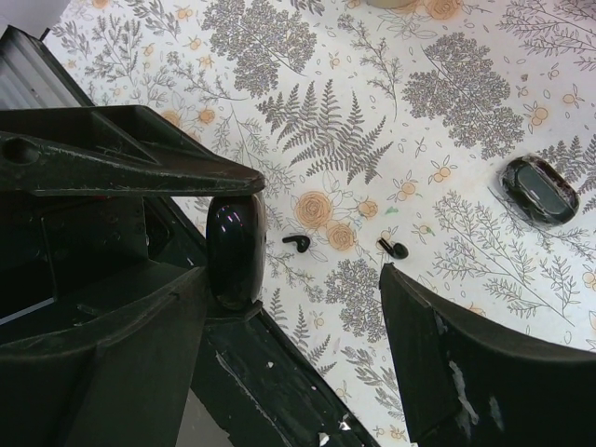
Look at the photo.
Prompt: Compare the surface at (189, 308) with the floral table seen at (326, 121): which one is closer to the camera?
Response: The surface at (189, 308)

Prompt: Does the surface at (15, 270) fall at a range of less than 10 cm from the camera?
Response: No

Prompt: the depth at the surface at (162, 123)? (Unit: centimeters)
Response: 16.4 cm

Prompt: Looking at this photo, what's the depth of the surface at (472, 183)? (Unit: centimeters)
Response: 34.2 cm

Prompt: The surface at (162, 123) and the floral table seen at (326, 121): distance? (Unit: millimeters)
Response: 251 mm

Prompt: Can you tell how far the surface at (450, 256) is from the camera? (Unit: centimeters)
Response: 34.5 cm

